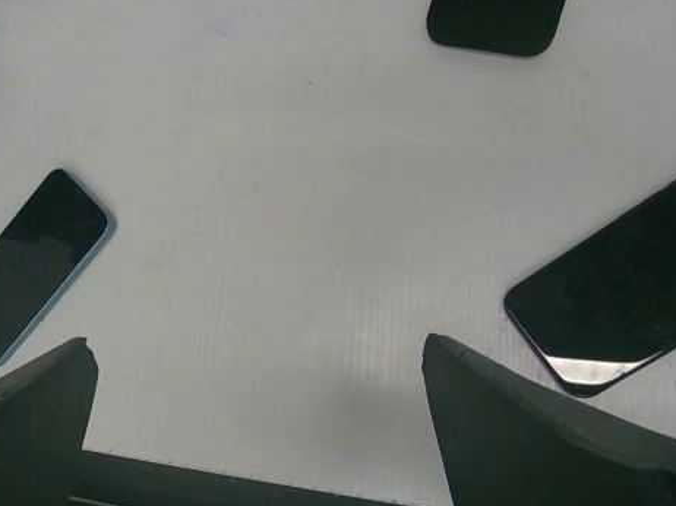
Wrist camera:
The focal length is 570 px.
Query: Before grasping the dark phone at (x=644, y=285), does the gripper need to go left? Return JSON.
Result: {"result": false}
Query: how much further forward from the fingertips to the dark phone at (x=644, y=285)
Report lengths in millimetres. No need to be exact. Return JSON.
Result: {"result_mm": 105}
